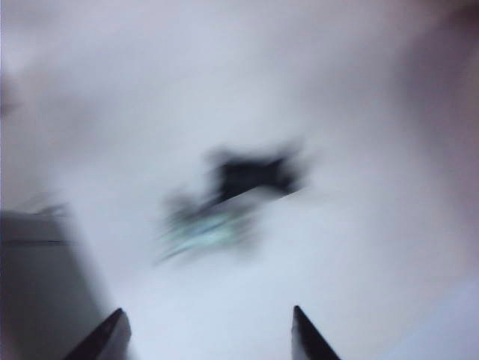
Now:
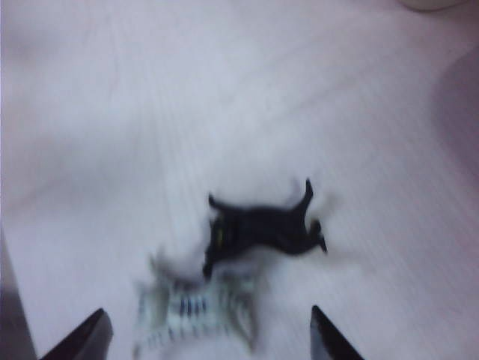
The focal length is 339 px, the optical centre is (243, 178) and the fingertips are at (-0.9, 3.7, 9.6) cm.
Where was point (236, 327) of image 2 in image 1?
[235, 243]
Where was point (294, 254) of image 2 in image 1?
[280, 194]
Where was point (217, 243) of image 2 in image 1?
[218, 185]
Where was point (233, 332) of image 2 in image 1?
[234, 247]
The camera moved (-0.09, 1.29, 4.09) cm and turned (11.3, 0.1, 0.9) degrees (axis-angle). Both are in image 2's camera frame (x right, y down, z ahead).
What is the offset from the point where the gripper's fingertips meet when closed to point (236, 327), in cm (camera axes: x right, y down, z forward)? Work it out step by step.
Same point in image 1: (235, 243)
Lens distortion: small, but the shift is too small to rely on once the turn is undone
Depth ≈ 15.1 cm
Right of the camera = (x - centre x) × depth / focal length = (236 - 243) × 15.1 / 339 = -0.3 cm
Down from the camera = (y - centre y) × depth / focal length = (327 - 178) × 15.1 / 339 = 6.6 cm
Offset = (right, down, depth) - fingertips = (-0.3, 6.6, 15.1) - (-0.9, 3.7, 9.6) = (0.6, 2.9, 5.5) cm
Would the fingertips close on that exact spot? no
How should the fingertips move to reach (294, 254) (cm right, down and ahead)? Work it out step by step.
Same point in image 1: (280, 194)
Lens distortion: small
Corrected for the turn = (280, 194) rotated by (-11.3, -0.1, -0.9) degrees = (281, 262)
Parallax in x = 281 - 294 = -13 px
Pixels from centre = 281 - 243 = 38 px
Depth = (focal length × move right - pixels from centre × move ahead) / parallax = (339 × (-0.09) - 38 × 4.09) / (-13) = (-30.51 - 155.42) / (-13) = -185.93 / (-13) = 14.3 cm
Right of the camera = (x - centre x) × depth / focal length = (294 - 243) × 14.3 / 339 = 2.2 cm
Down from the camera = (y - centre y) × depth / focal length = (254 - 178) × 14.3 / 339 = 3.2 cm
Offset = (right, down, depth) - fingertips = (2.2, 3.2, 14.3) - (-0.9, 3.7, 9.6) = (3.1, -0.5, 4.7) cm
Would the fingertips close on that exact spot? no
